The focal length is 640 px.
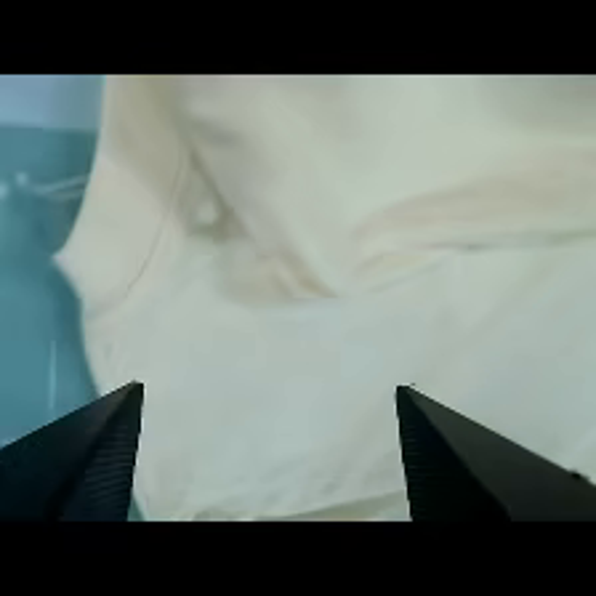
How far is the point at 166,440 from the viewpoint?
277mm

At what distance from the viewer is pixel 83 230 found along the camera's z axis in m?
0.21

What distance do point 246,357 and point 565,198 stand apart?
5.76 inches

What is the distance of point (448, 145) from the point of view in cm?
22.6

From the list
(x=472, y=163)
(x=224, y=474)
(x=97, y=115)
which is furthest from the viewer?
(x=224, y=474)

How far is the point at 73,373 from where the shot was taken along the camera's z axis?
24.1 centimetres

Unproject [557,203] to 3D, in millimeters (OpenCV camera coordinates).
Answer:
(115, -43, 262)

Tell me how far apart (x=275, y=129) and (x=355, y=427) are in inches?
6.49

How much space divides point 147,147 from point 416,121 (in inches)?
3.54

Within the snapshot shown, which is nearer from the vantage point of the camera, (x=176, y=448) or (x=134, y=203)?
(x=134, y=203)

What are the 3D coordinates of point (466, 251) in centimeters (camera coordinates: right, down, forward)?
(7.8, -2.3, 26.3)

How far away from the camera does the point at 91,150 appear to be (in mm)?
190

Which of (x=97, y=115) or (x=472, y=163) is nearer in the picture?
(x=97, y=115)

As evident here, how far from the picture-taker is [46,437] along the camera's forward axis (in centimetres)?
8.8

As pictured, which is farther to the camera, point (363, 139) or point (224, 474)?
point (224, 474)

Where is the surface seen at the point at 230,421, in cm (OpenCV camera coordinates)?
(-2.1, 5.0, 28.3)

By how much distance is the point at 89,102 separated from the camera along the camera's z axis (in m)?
0.18

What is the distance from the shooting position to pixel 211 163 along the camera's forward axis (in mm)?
204

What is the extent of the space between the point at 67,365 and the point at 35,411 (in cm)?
2.5

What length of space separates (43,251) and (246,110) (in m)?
0.08

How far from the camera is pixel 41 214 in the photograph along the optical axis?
0.651ft

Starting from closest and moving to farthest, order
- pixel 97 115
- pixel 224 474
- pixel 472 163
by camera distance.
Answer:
pixel 97 115 → pixel 472 163 → pixel 224 474

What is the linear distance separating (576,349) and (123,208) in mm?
248
